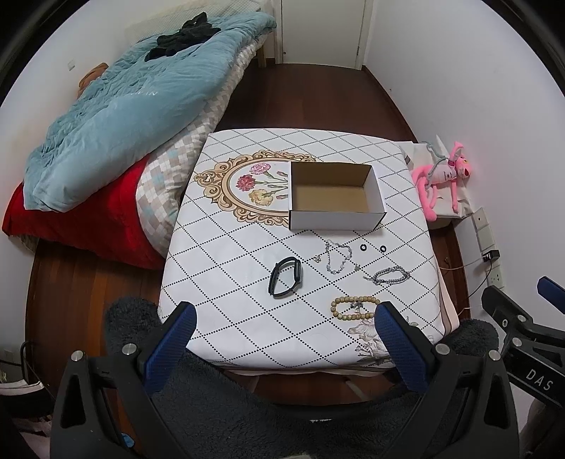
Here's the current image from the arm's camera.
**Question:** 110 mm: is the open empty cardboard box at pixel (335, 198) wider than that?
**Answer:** yes

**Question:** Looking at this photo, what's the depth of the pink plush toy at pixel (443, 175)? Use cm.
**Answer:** roughly 73.8 cm

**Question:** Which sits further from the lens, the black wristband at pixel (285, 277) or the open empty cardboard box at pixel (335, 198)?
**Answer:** the open empty cardboard box

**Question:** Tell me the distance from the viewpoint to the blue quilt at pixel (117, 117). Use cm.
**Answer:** roughly 36.7 cm

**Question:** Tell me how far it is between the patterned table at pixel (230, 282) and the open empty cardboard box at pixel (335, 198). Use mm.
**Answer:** roughly 282 mm

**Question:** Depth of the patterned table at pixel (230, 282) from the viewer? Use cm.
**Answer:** roughly 38.5 cm

